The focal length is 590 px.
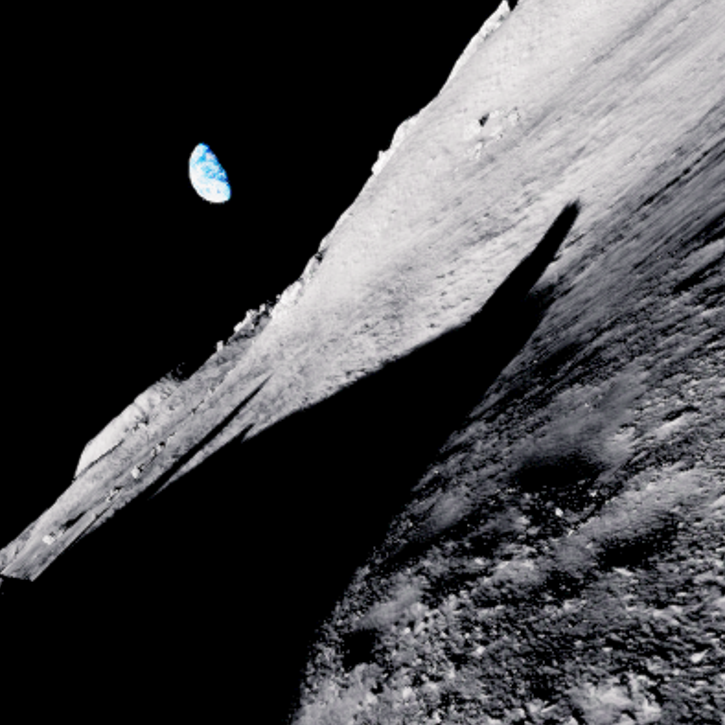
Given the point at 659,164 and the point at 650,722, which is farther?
the point at 659,164

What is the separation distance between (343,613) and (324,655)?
0.54 metres

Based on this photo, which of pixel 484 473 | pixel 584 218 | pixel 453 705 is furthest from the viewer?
pixel 584 218

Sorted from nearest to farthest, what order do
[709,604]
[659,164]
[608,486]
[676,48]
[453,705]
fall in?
[709,604], [453,705], [608,486], [659,164], [676,48]

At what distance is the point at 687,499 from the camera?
9.00 feet

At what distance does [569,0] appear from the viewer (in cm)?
6701

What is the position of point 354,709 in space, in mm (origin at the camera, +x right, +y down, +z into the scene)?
(-48, 2175, 3428)

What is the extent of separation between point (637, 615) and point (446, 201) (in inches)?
2483

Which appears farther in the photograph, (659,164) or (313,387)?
(313,387)

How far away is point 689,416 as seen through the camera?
3.36m

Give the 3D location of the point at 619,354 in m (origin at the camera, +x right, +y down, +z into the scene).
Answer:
(2.49, -0.05, 5.65)

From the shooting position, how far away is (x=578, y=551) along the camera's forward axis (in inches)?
121

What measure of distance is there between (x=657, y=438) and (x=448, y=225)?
2040 inches

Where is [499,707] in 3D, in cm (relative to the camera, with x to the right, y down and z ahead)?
(62, 156, 245)

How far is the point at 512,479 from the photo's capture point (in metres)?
4.73

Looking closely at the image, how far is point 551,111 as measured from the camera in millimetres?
53398

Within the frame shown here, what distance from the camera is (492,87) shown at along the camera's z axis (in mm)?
70802

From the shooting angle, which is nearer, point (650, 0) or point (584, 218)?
point (584, 218)

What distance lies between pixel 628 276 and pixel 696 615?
329 inches

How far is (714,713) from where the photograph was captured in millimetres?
1712

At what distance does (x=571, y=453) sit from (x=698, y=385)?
0.97 metres

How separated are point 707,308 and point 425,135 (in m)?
79.3

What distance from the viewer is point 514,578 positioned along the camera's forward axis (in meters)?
3.32
